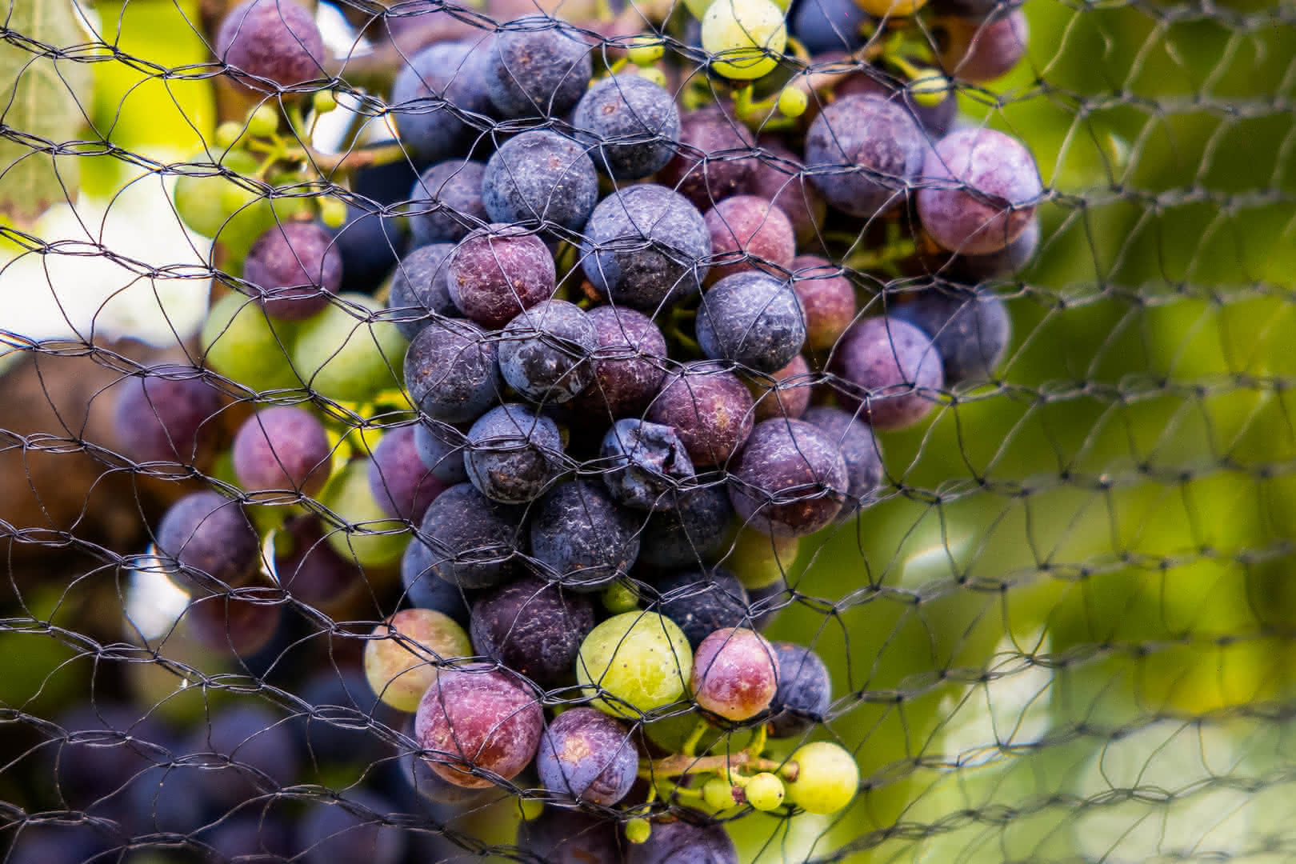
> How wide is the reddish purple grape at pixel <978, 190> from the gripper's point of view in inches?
0.6
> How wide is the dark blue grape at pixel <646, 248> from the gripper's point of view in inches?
0.5
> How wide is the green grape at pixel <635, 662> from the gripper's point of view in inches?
0.5
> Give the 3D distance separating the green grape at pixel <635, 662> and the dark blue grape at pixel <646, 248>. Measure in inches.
1.7
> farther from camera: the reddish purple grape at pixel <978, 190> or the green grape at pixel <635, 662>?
reddish purple grape
